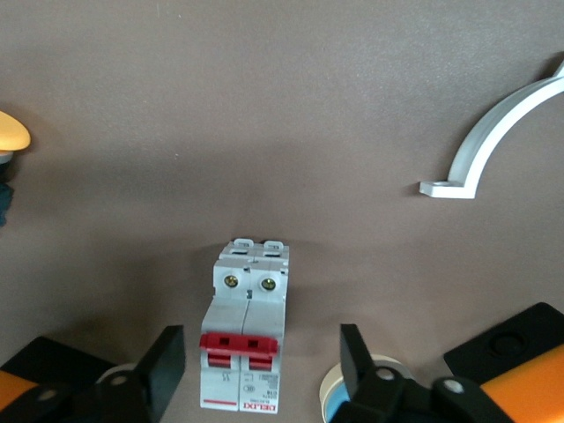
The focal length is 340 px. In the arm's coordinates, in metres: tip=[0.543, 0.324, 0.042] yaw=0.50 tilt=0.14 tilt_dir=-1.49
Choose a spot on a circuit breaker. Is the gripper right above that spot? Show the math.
Circuit breaker: at (244, 331)
Spot straight below the gripper: (261, 337)
Error right in the picture ≈ -0.005 m
Error up in the picture ≈ 0.014 m
Picture right, in the arm's axes = (cos(yaw), sin(yaw)) = (cos(0.50), sin(0.50)) = (0.878, 0.479)
Picture up, in the arm's axes = (-sin(yaw), cos(yaw)) = (-0.479, 0.878)
Move = error right · picture right + error up · picture up = -0.005 · (0.878, 0.479) + 0.014 · (-0.479, 0.878) = (-0.011, 0.010) m
Goal = tip + move = (0.543, 0.324) + (-0.011, 0.010) = (0.532, 0.334) m
Length of the move = √((-0.011)² + 0.010²) = 0.015 m
Lined up (within 0.02 m)? 0.015 < 0.02, so yes
